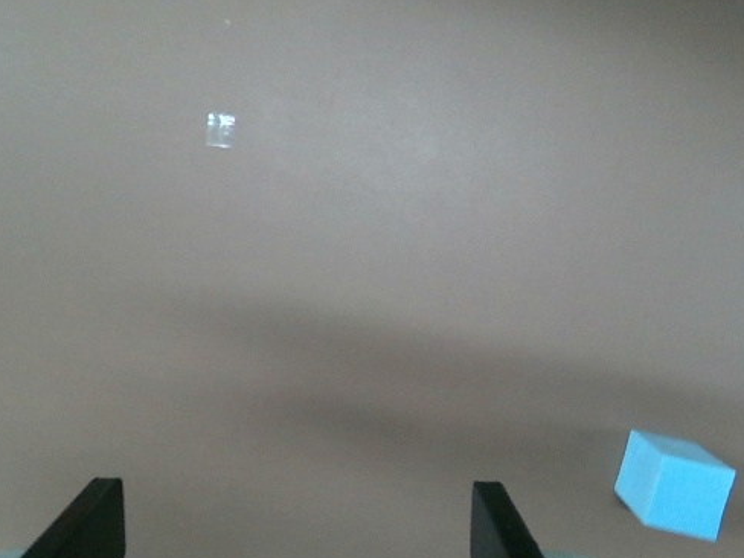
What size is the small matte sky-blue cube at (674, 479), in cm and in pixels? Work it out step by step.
Physical size ≈ 8.0 cm
Opposite edges: (661, 528), (686, 440)
Apparent size = √((686 - 661)² + (528 - 440)²) = 91 px
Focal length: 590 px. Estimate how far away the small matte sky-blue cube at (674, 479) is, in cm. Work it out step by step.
Distance from the camera = focal length × physical size / apparent size = 590 × 8.0 / 91 = 51.9 cm
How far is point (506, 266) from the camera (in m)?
0.523
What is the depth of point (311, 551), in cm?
56.9
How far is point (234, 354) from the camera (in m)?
0.550
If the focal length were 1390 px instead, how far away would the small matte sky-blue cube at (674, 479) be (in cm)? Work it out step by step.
Distance from the camera = focal length × physical size / apparent size = 1390 × 8.0 / 91 = 122.2 cm
